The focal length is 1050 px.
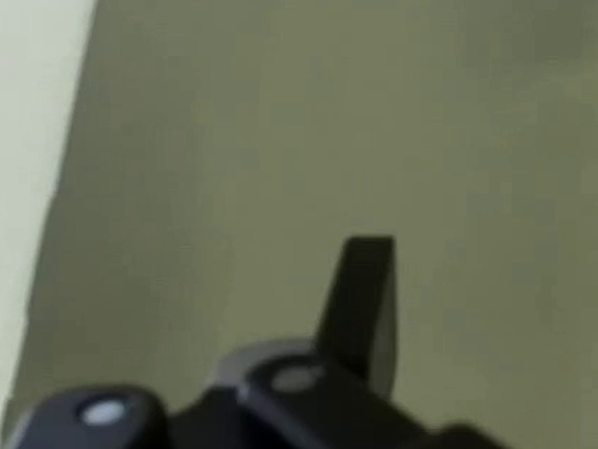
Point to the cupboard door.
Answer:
(396, 2)

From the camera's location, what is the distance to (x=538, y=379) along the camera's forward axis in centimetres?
45.1

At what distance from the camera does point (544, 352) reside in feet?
1.492

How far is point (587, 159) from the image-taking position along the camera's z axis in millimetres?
480

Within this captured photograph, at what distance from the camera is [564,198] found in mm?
470

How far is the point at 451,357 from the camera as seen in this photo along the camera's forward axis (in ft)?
1.405

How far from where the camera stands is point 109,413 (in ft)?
0.368

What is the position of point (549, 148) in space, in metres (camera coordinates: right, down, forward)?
(0.114, -0.035, 0.469)

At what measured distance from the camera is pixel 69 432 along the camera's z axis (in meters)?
0.110

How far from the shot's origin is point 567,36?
1.577 ft

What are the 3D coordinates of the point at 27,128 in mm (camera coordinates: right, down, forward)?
(-38, -14, 159)
